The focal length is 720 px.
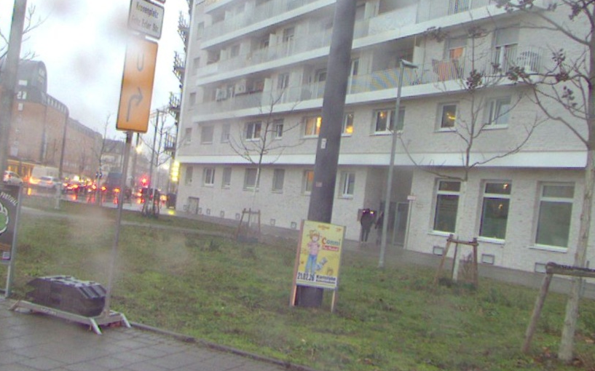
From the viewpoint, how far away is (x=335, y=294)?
10.3 meters

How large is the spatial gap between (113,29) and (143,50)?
35 centimetres

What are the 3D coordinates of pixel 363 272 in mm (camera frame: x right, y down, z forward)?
(1587, 2081, 18164)

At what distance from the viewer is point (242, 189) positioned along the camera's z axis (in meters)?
49.4

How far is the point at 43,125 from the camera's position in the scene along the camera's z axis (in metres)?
6.83

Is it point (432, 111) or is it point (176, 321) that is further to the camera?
point (432, 111)

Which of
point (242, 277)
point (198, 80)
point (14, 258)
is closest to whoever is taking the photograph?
point (14, 258)

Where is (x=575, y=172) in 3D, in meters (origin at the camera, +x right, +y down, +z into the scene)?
(9.77, -0.44, 27.25)

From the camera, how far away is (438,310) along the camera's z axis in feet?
38.6

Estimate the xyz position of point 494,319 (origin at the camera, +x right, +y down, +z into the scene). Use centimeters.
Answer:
(305, 205, 1176)

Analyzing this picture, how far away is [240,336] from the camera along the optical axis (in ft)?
25.1

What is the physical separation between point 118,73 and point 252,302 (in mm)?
4348

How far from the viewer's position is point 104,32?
22.4ft

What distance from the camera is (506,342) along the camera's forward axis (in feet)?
30.7

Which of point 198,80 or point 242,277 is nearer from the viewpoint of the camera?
point 242,277

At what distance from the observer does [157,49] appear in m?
7.16

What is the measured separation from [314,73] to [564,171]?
18.8 meters

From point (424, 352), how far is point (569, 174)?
21.0m

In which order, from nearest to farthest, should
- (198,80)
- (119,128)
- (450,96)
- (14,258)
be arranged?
1. (119,128)
2. (14,258)
3. (450,96)
4. (198,80)

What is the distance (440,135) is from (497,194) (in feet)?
12.4

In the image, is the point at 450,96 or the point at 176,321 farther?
the point at 450,96

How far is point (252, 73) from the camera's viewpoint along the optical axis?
47.8 meters

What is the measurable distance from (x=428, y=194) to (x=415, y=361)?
26.1m
